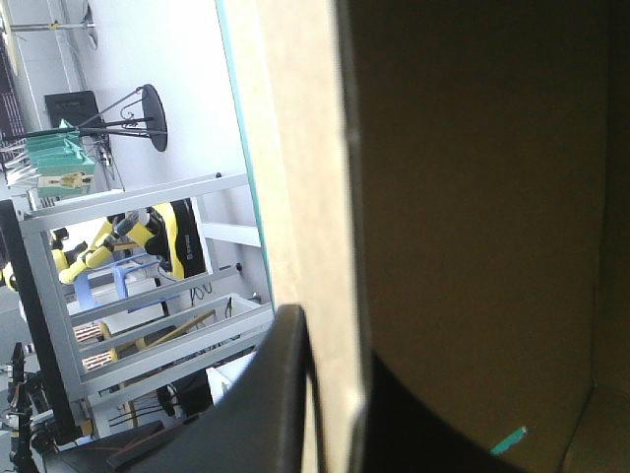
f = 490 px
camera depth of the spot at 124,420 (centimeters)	220.8
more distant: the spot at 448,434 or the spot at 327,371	spot at 327,371
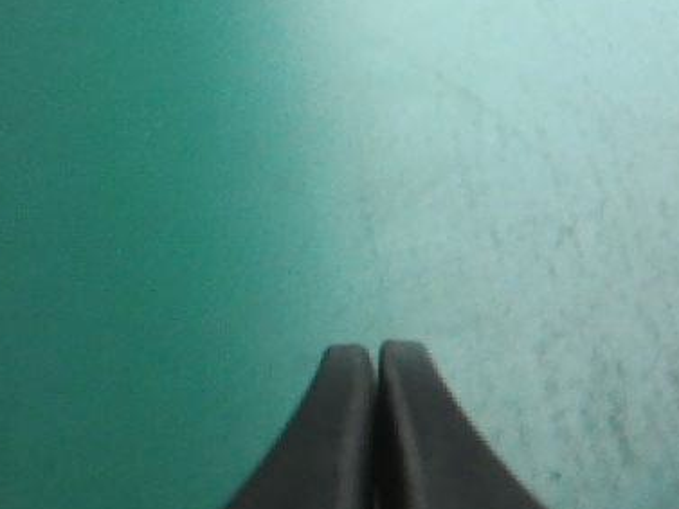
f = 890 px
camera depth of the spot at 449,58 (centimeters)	40.3
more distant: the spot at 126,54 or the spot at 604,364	spot at 126,54
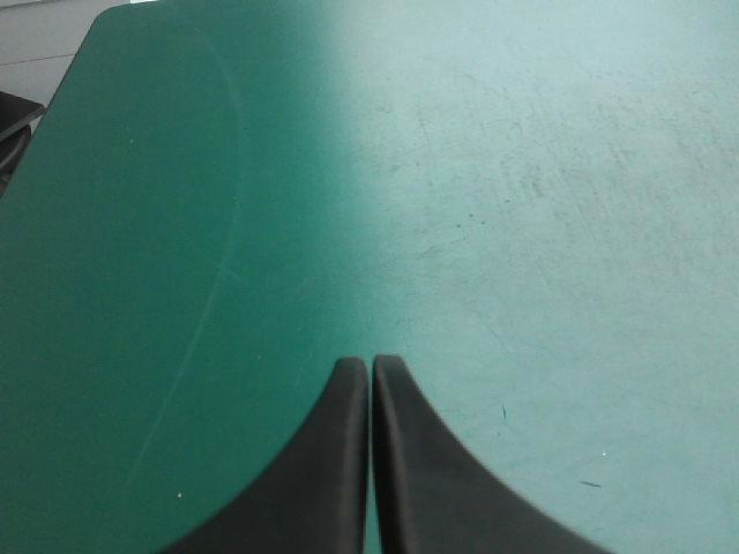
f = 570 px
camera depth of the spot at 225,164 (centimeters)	45.7
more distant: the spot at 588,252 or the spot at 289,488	spot at 588,252
